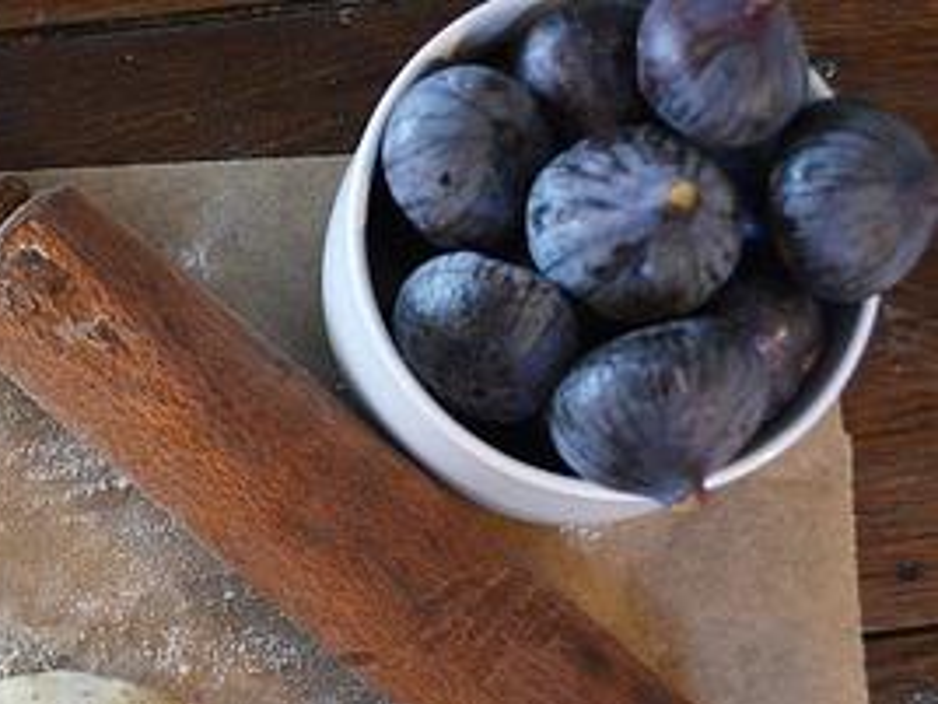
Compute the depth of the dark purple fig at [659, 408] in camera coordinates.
Approximately 65.7cm
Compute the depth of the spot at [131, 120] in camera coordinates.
Approximately 79.0cm
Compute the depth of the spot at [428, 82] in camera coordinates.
Approximately 69.1cm
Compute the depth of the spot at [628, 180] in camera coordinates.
Approximately 65.3cm
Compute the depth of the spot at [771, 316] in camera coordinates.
Approximately 67.4cm
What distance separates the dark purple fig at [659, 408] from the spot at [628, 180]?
Approximately 5.5cm
